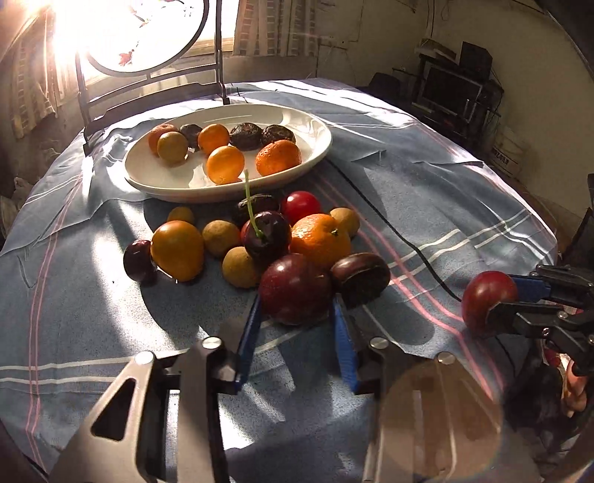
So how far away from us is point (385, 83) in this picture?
Approximately 40.4in.

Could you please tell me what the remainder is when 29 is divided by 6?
The remainder is 5

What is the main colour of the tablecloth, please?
Greyish blue

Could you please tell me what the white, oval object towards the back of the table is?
It is a plate with several fruits on it.

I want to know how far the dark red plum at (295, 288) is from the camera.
Approximately 4.2in.

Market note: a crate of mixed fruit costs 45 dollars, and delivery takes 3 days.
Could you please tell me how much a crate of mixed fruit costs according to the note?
A crate of mixed fruit costs 45 dollars.

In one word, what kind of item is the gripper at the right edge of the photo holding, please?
Fruit

